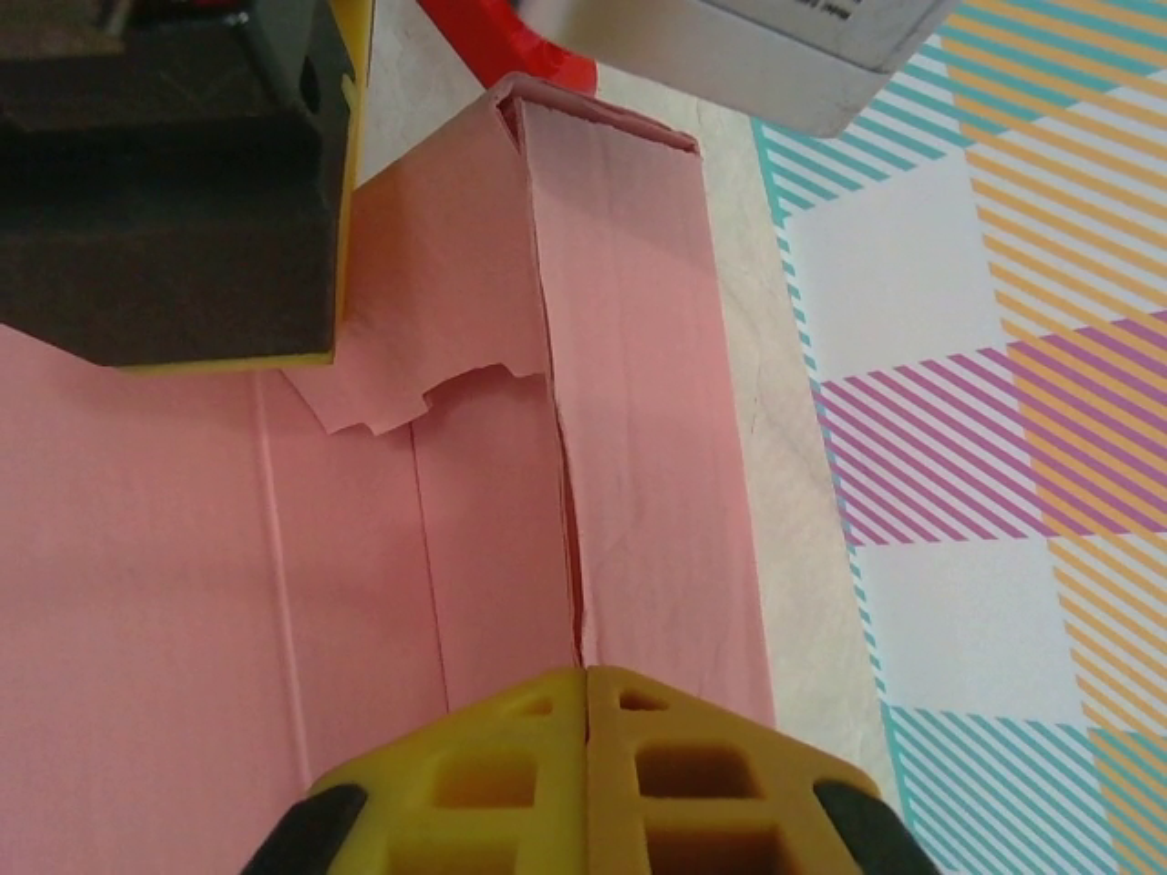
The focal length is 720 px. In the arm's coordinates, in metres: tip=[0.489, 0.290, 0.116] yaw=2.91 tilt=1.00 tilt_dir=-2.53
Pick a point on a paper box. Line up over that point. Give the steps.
Paper box: at (248, 593)
Going straight down, the gripper lands at: (288, 666)
Error right in the image ≈ -0.010 m
Error up in the image ≈ 0.016 m
Image right, in the arm's axes = (cos(yaw), sin(yaw)) = (cos(2.91), sin(2.91)) = (-0.973, 0.230)
Image up, in the arm's axes = (-sin(yaw), cos(yaw)) = (-0.230, -0.973)
Move = error right · image right + error up · image up = -0.010 · (-0.973, 0.230) + 0.016 · (-0.230, -0.973) = (0.006, -0.018) m
New position = tip + move = (0.489, 0.290) + (0.006, -0.018) = (0.495, 0.272) m
Distance to move = √(0.006² + (-0.018)²) = 0.019 m
Lined up already (within 0.02 m)? 0.019 < 0.02, so yes
